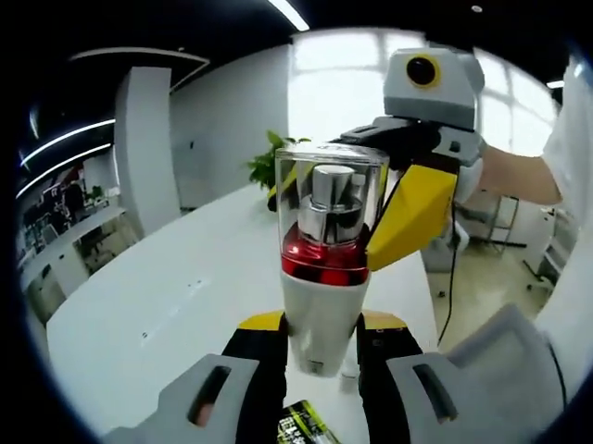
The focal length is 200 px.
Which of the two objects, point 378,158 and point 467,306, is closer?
point 378,158

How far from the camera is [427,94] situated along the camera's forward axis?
0.10 m

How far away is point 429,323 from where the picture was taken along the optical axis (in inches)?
12.82

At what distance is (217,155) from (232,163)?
0.948ft

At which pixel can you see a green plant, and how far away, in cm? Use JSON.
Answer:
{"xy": [265, 165], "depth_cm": 87.4}

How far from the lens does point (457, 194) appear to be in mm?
79

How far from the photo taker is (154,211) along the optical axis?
1.95 m

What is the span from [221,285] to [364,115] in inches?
82.12

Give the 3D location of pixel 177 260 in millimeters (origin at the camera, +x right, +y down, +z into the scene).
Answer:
(-480, 113, 554)

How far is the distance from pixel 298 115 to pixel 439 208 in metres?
2.33

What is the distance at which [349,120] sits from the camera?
1.89 metres

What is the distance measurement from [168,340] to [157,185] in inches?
100.85

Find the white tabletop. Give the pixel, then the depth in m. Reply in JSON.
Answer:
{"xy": [157, 305], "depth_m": 0.358}

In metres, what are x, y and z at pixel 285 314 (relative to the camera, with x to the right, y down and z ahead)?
(-0.015, 0.045, 0.095)

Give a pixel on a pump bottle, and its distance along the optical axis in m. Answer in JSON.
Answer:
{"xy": [322, 268], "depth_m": 0.072}

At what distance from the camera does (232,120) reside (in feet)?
7.04

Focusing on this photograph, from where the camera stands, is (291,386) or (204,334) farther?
(204,334)

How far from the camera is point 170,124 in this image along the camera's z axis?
2.33 metres

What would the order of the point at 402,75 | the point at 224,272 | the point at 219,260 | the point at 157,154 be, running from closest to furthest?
the point at 402,75
the point at 224,272
the point at 219,260
the point at 157,154

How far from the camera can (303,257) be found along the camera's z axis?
0.07m
